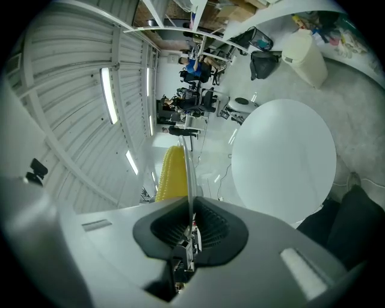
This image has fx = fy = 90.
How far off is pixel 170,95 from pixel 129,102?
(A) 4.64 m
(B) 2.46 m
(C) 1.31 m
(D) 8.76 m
(B) 2.46 m

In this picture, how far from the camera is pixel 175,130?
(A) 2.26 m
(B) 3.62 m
(B) 3.62 m

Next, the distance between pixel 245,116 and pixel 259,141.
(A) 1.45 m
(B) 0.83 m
(B) 0.83 m

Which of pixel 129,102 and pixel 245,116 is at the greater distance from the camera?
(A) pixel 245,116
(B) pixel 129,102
(B) pixel 129,102

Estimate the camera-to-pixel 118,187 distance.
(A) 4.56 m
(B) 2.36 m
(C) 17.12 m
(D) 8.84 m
(B) 2.36 m

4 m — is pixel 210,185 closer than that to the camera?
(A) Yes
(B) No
(A) Yes

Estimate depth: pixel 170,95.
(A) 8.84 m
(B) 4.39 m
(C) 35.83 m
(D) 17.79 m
(B) 4.39 m

